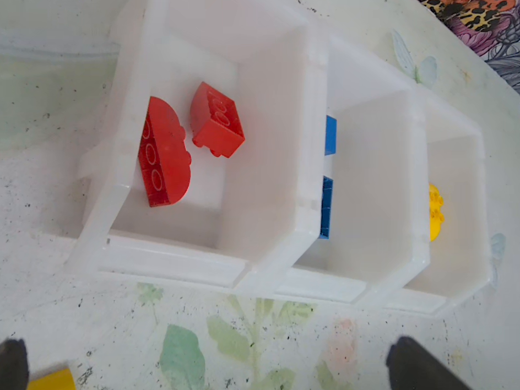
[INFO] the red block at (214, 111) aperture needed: 4.5 centimeters.
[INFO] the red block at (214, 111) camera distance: 26.4 centimeters.
